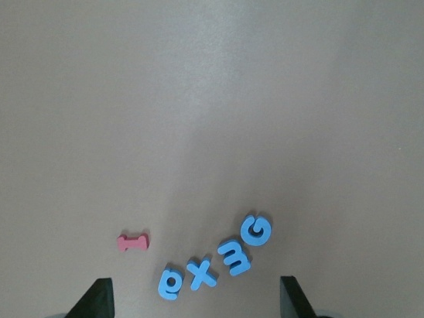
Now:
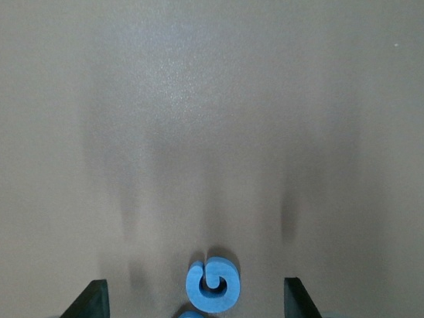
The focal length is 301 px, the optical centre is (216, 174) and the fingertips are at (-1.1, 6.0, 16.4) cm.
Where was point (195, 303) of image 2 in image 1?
[242, 236]
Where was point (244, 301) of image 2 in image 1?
[266, 245]
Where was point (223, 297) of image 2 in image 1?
[258, 238]
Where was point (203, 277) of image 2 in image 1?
[253, 224]
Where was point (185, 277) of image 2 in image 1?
[242, 221]
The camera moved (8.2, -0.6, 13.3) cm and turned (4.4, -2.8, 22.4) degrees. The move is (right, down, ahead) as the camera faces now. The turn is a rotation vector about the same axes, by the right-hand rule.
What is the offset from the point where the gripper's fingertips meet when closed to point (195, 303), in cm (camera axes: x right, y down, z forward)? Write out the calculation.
Same point in image 1: (242, 236)
Lens distortion: small
Corrected for the turn = (242, 236) rotated by (-4.4, 2.8, -22.4) degrees = (284, 243)
Parallax in x = 284 - 195 = 89 px
Pixels from centre = 284 - 216 = 68 px
Depth = (focal length * move right - pixels from centre * move ahead) / parallax = (301 * 8.2 - 68 * 13.3) / 89 = (2468.2 - 904.4) / 89 = 1563.8 / 89 = 17.6 cm
Right of the camera = (x - centre x) * depth / focal length = (195 - 216) * 17.6 / 301 = -1.2 cm
Down from the camera = (y - centre y) * depth / focal length = (303 - 174) * 17.6 / 301 = 7.5 cm
Offset = (right, down, depth) - fingertips = (-1.2, 7.5, 17.6) - (-1.1, 6.0, 16.4) = (-0.1, 1.5, 1.2) cm
Would the fingertips close on that exact spot? maybe
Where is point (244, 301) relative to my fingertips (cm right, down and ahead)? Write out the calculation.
Same point in image 1: (266, 245)
Lens distortion: small
Corrected for the turn = (266, 245) rotated by (-4.4, 2.8, -22.4) degrees = (311, 242)
Parallax in x = 311 - 244 = 67 px
Pixels from centre = 311 - 216 = 95 px
Depth = (focal length * move right - pixels from centre * move ahead) / parallax = (301 * 8.2 - 95 * 13.3) / 67 = (2468.2 - 1263.5) / 67 = 1204.7 / 67 = 18.0 cm
Right of the camera = (x - centre x) * depth / focal length = (244 - 216) * 18.0 / 301 = 1.7 cm
Down from the camera = (y - centre y) * depth / focal length = (301 - 174) * 18.0 / 301 = 7.6 cm
Offset = (right, down, depth) - fingertips = (1.7, 7.6, 18.0) - (-1.1, 6.0, 16.4) = (2.8, 1.6, 1.6) cm
Would the fingertips close on that exact spot? no
